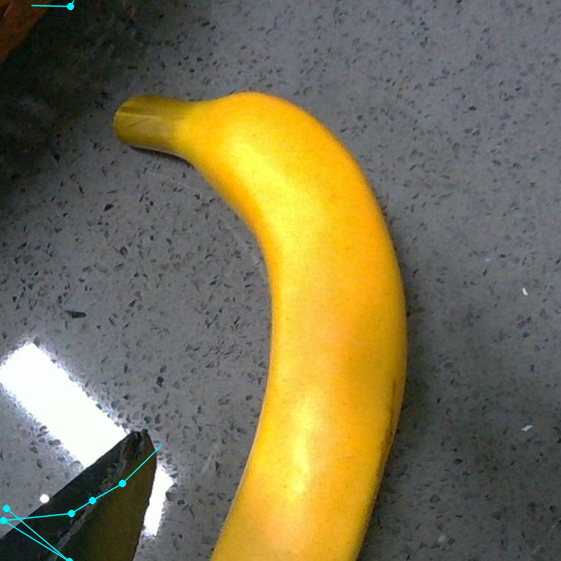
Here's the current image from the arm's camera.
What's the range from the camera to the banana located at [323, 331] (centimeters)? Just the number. 13.2
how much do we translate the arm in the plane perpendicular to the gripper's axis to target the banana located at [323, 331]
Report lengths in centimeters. left by 0.4 / up by 0.2
